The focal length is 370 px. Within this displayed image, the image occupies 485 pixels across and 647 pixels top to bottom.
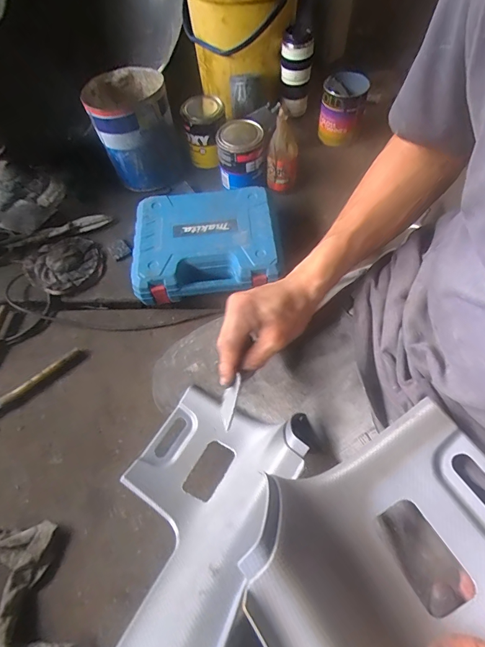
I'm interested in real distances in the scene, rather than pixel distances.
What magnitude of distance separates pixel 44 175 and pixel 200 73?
48.8 centimetres

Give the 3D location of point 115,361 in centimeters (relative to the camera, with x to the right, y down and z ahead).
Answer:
(-23.0, 6.9, 67.0)

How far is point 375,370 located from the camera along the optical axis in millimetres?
370

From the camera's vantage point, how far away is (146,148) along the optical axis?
0.801 metres

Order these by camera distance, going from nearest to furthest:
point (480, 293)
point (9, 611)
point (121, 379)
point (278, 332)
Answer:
point (480, 293), point (278, 332), point (9, 611), point (121, 379)

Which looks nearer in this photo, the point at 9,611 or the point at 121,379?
the point at 9,611

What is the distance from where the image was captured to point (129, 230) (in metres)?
0.869

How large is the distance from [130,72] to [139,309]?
1.668 ft

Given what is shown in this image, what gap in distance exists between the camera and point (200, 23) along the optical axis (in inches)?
33.04

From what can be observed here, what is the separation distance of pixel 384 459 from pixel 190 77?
3.487ft

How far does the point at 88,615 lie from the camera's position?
1.617 ft

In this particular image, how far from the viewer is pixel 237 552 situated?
307mm

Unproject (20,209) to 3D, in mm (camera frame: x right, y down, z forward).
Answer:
(-515, -264, 856)

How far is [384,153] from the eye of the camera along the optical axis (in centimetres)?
39.2

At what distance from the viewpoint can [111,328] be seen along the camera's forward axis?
27.77 inches

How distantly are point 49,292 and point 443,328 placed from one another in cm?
70.3

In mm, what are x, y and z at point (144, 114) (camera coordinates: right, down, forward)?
(-197, -420, 744)

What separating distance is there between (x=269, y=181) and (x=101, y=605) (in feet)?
2.668

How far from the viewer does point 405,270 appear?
389mm

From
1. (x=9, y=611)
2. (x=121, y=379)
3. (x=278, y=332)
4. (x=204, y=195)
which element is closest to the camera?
(x=278, y=332)

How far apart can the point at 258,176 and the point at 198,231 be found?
0.232 meters

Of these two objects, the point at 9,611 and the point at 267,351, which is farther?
the point at 9,611

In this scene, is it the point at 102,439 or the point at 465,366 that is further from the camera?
the point at 102,439
